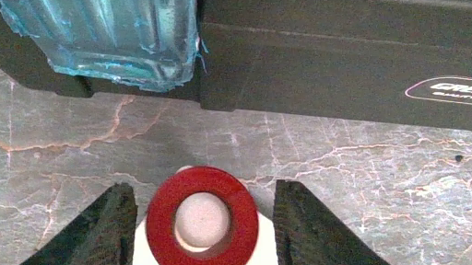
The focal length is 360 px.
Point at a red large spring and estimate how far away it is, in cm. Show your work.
Position in the image: (202, 224)
Edges: (147, 226), (257, 226)
Size in pixels = 257 - 147 = 110 px
Actual size ≈ 2.8 cm
Distance from the camera = focal length · actual size / size in pixels = 360 · 2.8 / 110 = 9.2 cm
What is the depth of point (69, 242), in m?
0.07
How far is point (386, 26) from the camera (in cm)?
8.1
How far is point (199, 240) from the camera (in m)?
0.09
